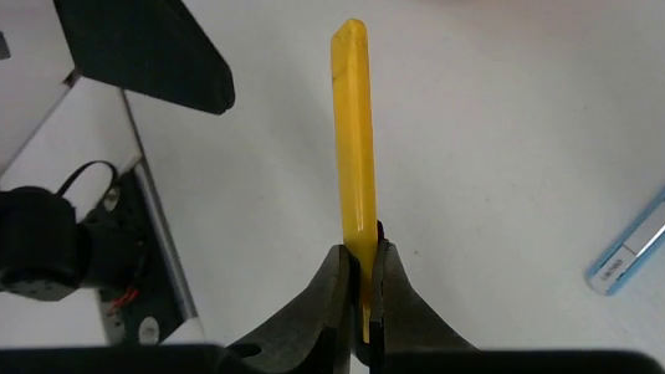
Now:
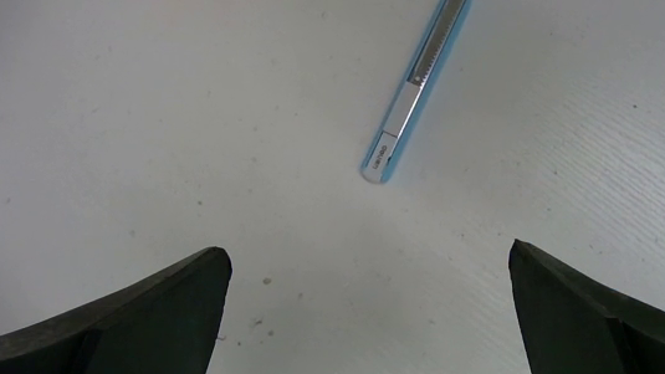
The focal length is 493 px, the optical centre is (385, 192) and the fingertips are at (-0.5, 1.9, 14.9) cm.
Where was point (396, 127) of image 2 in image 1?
[638, 244]
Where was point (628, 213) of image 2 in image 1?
out of view
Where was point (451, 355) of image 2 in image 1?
out of view
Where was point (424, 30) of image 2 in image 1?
out of view
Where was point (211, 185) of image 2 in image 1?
[431, 240]
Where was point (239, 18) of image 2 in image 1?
[498, 91]
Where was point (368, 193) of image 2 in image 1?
[588, 301]
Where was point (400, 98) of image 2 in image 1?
[652, 216]
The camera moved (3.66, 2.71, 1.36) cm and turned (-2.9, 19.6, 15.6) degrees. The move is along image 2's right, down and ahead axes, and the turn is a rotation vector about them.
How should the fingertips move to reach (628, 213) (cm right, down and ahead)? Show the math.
Same point in image 1: out of view, so can't triangulate
Depth by eye ≈ 26.4 cm
Right of the camera = (x − centre x) × depth / focal length = (628 − 385) × 26.4 / 493 = 13.0 cm
Down from the camera = (y − centre y) × depth / focal length = (213 − 192) × 26.4 / 493 = 1.1 cm
From the fingertips = (right, down, depth) − fingertips = (13.0, 1.1, 26.4) − (-0.5, 1.9, 14.9) = (13.5, -0.8, 11.5) cm
Between the fingers? no
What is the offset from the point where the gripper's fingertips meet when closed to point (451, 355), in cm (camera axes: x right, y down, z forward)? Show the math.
Same point in image 1: out of view, so can't triangulate
Depth by eye ≈ 28.2 cm
Right of the camera = (x − centre x) × depth / focal length = (451 − 385) × 28.2 / 493 = 3.8 cm
Down from the camera = (y − centre y) × depth / focal length = (355 − 192) × 28.2 / 493 = 9.3 cm
From the fingertips = (right, down, depth) − fingertips = (3.8, 9.3, 28.2) − (-0.5, 1.9, 14.9) = (4.3, 7.4, 13.3) cm
Between the fingers? no
